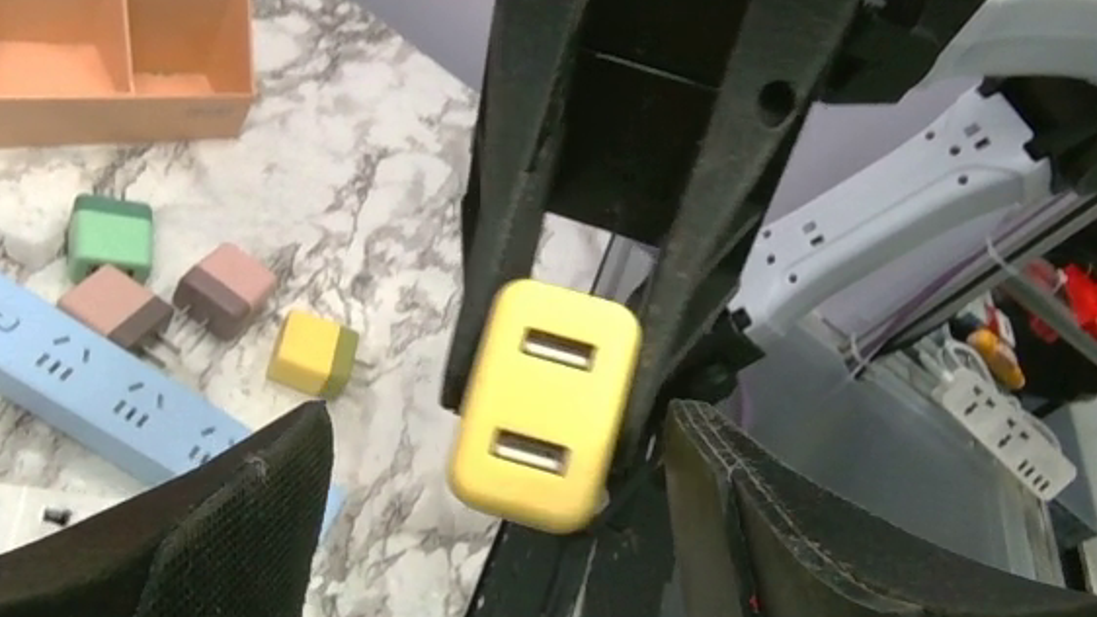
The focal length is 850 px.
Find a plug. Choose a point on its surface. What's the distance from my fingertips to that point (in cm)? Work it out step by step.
Where the fingertips would meet: pixel (496, 419), depth ≈ 14.9 cm
Plug: pixel (543, 405), depth ≈ 14.1 cm
Ahead = object depth − fingertip depth = 14.1 − 14.9 = -0.8 cm
Right of the fingertips ≈ 0.8 cm
Down from the fingertips ≈ -0.3 cm
Total distance = √(ahead² + right² + down²) = √((-0.8)² + 0.8² + (-0.3)²) = 1.2 cm
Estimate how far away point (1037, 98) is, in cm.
46.2
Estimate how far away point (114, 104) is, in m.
0.511
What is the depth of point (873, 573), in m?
0.074
